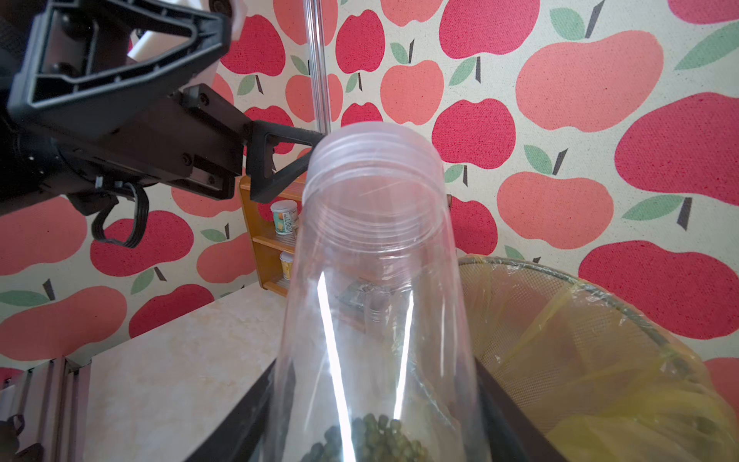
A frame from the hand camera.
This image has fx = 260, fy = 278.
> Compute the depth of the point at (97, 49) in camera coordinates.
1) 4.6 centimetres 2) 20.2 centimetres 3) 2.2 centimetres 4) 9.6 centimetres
4
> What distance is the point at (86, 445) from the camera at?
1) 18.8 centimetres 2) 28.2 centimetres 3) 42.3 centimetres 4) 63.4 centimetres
3
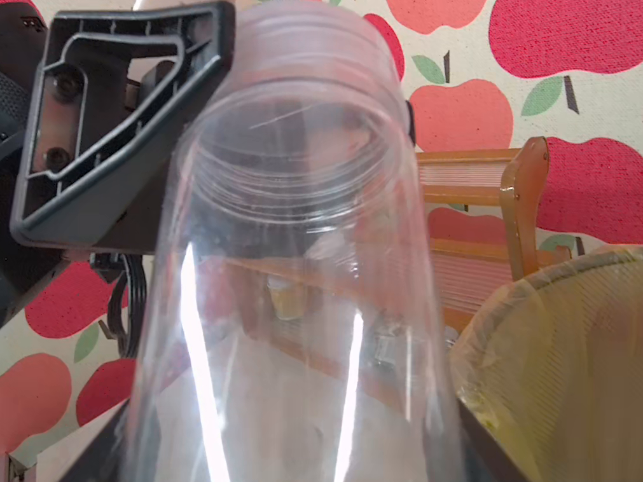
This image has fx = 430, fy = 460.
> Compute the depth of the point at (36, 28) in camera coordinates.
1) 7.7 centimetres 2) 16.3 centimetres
2
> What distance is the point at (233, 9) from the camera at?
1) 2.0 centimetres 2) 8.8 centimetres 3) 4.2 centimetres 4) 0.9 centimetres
2
